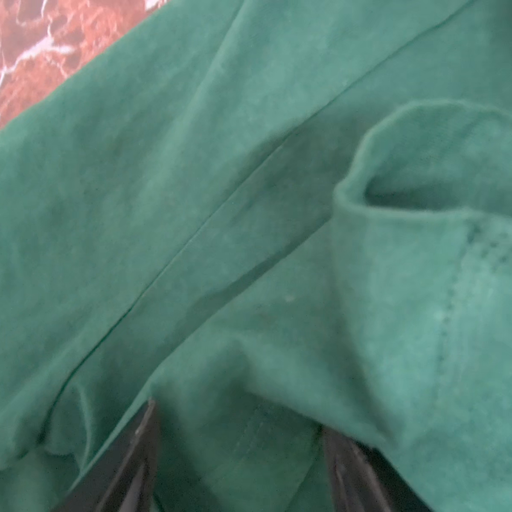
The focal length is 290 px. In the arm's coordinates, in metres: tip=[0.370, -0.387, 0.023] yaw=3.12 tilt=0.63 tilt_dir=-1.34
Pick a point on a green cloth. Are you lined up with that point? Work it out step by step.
Green cloth: pixel (144, 249)
Going straight down, the gripper lands at: (240, 416)
Gap right in the image ~ -0.035 m
Gap up in the image ~ 0.054 m
Image right, in the arm's axes = (cos(yaw), sin(yaw)) = (cos(3.12), sin(3.12)) = (-1.000, 0.022)
Image up, in the arm's axes = (-sin(yaw), cos(yaw)) = (-0.022, -1.000)
Move = gap right * image right + gap up * image up = -0.035 * (-1.000, 0.022) + 0.054 * (-0.022, -1.000) = (0.034, -0.055) m
Goal = tip + move = (0.370, -0.387) + (0.034, -0.055) = (0.404, -0.442) m
Length of the move = sqrt(0.034**2 + (-0.055)**2) = 0.065 m
Lined up (within 0.02 m)? 0.065 >= 0.02, so no
